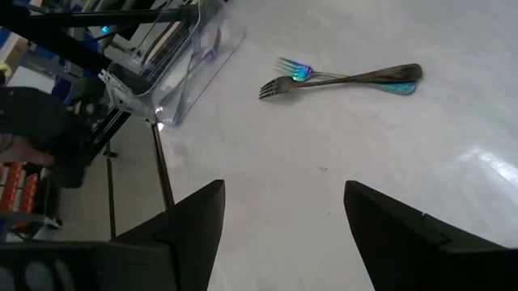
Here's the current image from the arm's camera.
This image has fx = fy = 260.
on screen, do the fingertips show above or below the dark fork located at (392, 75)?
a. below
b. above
a
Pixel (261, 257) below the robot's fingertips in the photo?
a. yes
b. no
a
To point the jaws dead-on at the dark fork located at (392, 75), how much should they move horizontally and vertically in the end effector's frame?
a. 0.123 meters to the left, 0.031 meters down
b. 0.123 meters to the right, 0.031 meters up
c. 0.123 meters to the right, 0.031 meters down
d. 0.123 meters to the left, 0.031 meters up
b
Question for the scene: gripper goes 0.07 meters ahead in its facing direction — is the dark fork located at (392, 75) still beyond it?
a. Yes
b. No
a
